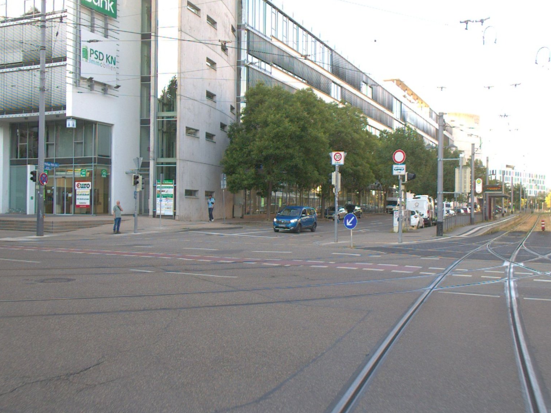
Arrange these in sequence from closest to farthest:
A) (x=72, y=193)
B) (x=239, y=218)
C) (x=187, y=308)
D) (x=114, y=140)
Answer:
(x=187, y=308) < (x=114, y=140) < (x=72, y=193) < (x=239, y=218)

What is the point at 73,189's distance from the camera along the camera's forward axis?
47.3 m

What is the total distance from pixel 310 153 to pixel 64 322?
133ft

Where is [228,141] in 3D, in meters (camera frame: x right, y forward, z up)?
(-3.93, 49.23, 5.25)

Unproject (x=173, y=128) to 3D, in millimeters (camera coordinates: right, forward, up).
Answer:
(-8078, 46036, 5864)

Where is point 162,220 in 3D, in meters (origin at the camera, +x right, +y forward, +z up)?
(-7.00, 36.12, -0.81)

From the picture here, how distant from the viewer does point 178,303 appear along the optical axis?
964 centimetres

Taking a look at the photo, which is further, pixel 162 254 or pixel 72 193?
pixel 72 193

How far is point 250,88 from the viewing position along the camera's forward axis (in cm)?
5394

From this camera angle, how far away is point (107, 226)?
3624 cm

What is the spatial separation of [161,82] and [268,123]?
844 cm

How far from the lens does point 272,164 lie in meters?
47.2

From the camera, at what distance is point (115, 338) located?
7076 mm

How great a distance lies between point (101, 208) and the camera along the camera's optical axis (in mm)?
50300

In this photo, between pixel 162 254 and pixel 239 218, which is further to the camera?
pixel 239 218

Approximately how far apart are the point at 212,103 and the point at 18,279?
116 ft

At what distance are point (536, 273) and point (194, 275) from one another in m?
8.82

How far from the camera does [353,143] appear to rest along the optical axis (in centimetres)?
5897

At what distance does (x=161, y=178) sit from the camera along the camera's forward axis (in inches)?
1421

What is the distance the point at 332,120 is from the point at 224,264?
33.0 meters

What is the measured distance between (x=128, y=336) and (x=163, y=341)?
0.54m

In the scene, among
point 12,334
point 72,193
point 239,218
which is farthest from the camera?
point 239,218

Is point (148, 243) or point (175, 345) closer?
point (175, 345)
